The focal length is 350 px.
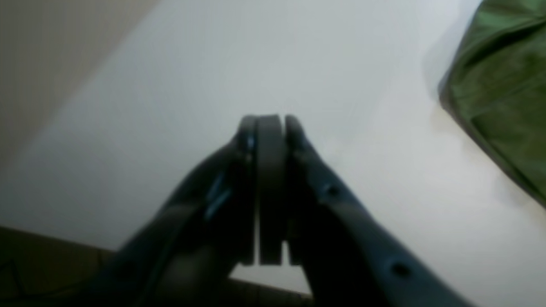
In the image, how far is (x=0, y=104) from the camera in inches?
12.62

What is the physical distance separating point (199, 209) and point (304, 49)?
0.208 m

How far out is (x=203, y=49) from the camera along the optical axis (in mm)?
287

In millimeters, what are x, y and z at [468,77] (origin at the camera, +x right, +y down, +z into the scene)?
(121, -47, 219)

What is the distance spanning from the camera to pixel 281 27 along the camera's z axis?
0.904 feet

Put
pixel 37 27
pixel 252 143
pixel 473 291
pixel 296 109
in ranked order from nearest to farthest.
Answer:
pixel 252 143 < pixel 473 291 < pixel 296 109 < pixel 37 27

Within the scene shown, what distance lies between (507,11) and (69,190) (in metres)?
0.329

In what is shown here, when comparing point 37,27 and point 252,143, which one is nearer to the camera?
point 252,143

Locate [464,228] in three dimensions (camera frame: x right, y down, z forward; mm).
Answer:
(104, 41, 191)

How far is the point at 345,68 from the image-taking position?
0.811ft

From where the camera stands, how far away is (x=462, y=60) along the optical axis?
21.8 centimetres

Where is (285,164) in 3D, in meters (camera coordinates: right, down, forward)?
(0.004, 0.003, 0.103)

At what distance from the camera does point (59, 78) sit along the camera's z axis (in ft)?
1.033

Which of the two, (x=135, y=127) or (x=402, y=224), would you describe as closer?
(x=402, y=224)

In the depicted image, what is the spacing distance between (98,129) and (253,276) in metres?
0.176

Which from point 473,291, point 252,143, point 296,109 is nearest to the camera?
point 252,143

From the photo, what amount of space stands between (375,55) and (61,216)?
25.6cm

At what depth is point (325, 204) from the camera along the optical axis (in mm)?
79

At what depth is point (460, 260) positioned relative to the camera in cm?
18.5

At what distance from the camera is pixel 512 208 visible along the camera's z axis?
0.189 meters

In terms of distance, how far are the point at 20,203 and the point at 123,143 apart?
0.095 m

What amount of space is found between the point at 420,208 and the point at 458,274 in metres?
0.038

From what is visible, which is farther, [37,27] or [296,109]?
[37,27]
